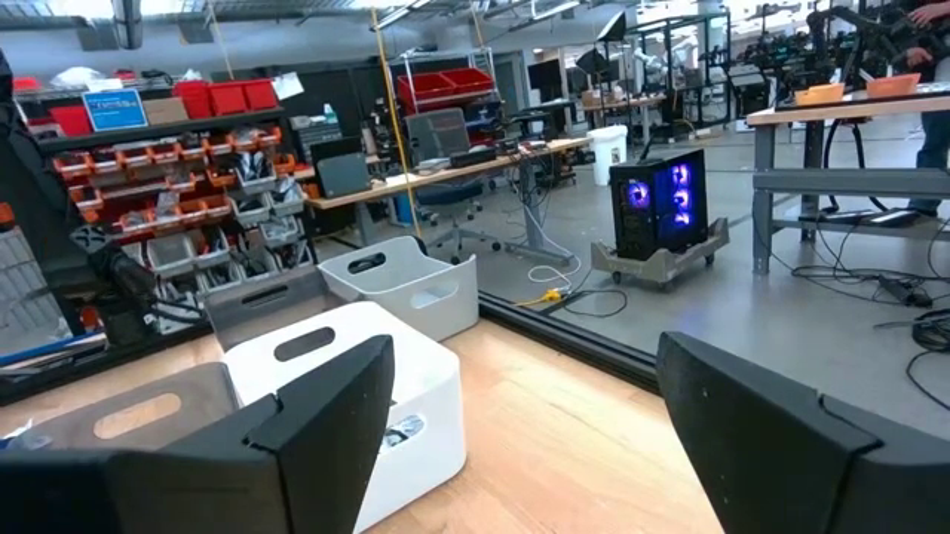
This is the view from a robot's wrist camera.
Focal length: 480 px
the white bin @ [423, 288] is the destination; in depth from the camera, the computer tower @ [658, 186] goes closer
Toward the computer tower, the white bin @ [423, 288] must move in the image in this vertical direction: up.
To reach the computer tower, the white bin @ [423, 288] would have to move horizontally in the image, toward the right.
